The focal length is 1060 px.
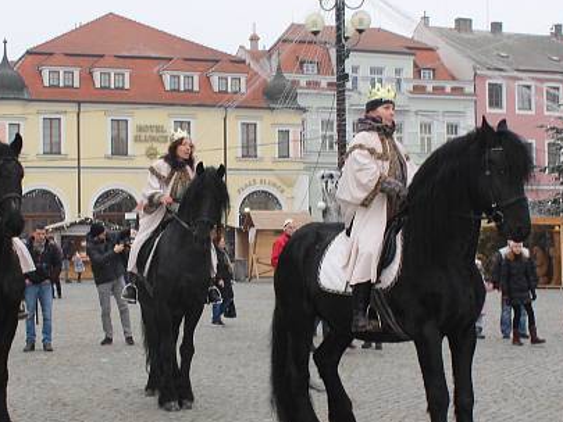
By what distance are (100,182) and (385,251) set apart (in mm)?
53875

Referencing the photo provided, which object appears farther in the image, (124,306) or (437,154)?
(124,306)

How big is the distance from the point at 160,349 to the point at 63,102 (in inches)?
2011

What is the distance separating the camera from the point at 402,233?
721 centimetres

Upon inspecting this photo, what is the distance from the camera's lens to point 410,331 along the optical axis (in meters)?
7.06

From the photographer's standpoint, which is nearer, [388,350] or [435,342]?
[435,342]

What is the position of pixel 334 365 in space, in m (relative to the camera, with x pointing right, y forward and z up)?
(0.40, 8.08, -1.19)

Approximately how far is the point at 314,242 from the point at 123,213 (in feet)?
172

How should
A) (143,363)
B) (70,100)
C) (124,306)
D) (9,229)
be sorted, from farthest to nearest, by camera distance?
(70,100) > (124,306) > (143,363) > (9,229)

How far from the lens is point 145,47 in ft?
211

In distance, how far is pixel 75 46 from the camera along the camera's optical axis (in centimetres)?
6279

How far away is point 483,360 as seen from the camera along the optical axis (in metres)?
14.6

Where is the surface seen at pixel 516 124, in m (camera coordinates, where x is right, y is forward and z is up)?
(15.25, 69.57, 5.63)

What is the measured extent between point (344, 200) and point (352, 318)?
0.84 metres

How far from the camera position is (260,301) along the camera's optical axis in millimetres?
30222

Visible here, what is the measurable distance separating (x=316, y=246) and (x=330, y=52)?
5481 cm

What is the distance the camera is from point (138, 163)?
60.7 meters

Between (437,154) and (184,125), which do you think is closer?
(437,154)

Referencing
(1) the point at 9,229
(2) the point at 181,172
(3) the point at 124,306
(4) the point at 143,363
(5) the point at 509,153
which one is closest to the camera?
(5) the point at 509,153

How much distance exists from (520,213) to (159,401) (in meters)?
4.56

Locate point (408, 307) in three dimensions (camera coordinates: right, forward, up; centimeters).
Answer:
(84, 708, -64)

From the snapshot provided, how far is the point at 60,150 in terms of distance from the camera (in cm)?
5941

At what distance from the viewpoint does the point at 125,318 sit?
16.7m
